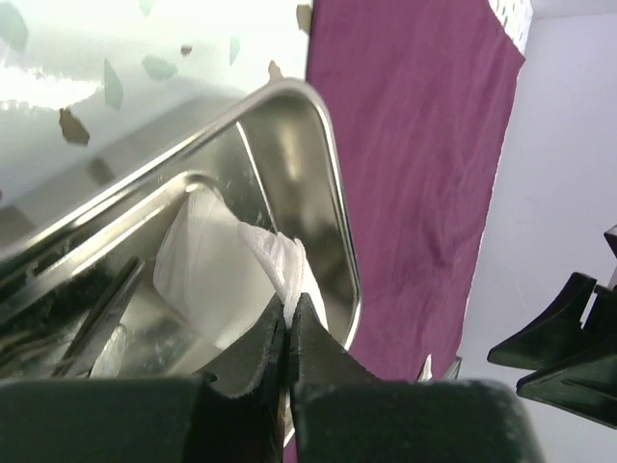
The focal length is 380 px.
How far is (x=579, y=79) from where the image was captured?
0.681 metres

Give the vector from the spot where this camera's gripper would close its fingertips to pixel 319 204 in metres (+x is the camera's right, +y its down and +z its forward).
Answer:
(0.011, -0.039, 0.032)

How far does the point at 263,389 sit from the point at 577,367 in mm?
335

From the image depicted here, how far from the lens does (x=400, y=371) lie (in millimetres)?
478

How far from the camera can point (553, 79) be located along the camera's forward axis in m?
0.703

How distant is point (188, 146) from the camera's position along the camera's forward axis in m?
0.102

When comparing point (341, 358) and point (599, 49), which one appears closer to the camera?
point (341, 358)

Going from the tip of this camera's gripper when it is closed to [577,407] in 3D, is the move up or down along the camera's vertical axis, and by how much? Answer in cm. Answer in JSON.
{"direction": "down", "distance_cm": 11.9}

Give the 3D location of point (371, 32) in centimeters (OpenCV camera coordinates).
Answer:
(3.7, -13.1, 24.1)

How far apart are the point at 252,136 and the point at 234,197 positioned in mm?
29

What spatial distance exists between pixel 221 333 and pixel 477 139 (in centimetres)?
49.6

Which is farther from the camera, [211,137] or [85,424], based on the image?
[211,137]

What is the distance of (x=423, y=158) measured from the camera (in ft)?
1.216

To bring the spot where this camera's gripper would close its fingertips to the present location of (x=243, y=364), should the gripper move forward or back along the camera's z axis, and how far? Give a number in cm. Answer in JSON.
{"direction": "back", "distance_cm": 6.8}

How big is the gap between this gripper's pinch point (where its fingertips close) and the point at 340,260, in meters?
0.057

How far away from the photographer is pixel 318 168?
16.6cm

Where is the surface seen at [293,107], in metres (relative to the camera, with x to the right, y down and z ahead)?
(-0.008, -0.049, 0.145)

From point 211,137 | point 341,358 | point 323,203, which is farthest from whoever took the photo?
point 323,203

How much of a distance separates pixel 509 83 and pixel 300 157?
0.595 m

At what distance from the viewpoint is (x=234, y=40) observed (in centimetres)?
15.9

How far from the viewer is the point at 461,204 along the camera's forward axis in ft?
1.762

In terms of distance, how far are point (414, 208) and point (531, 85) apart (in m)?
0.538

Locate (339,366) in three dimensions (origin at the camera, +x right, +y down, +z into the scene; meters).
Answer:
(0.005, 0.028, 0.079)

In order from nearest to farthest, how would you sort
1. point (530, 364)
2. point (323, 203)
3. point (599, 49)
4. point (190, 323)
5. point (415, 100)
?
point (190, 323)
point (323, 203)
point (415, 100)
point (530, 364)
point (599, 49)

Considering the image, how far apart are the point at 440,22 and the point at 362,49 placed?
137mm

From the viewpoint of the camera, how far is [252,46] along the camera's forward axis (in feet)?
0.550

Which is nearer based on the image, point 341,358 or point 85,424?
point 85,424
